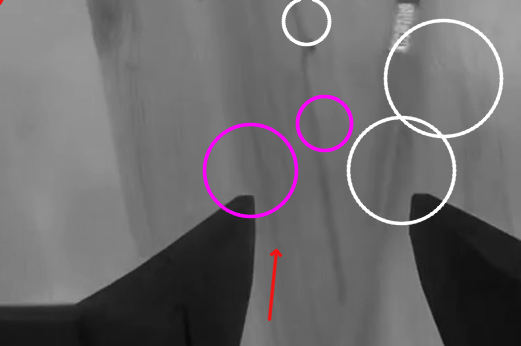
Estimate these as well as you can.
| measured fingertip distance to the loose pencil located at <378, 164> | 3.7 cm |
